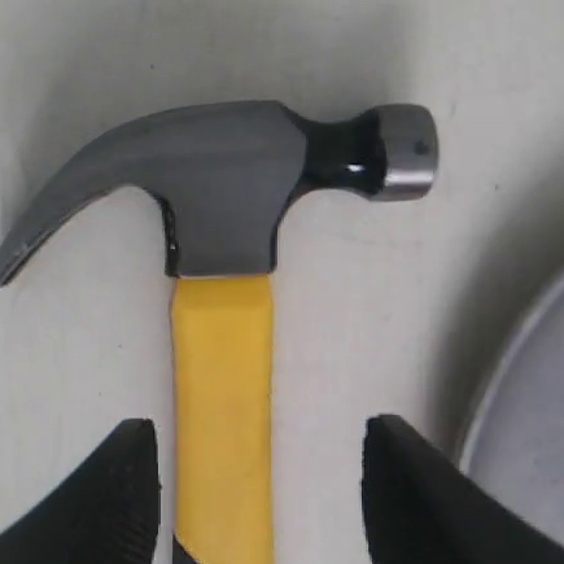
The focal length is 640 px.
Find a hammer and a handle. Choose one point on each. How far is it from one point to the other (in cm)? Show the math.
Hammer: at (223, 167), depth ≈ 13.8 cm
Handle: at (223, 547), depth ≈ 15.7 cm
Difference across the image ≈ 9.0 cm
Depth difference = 15.7 - 13.8 = 1.9 cm
Total distance = √(difference across the image² + depth difference²) = √(9.0² + 1.9²) = 9.2 cm
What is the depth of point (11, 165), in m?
0.154
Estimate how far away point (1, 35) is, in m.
0.149
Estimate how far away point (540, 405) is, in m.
0.178
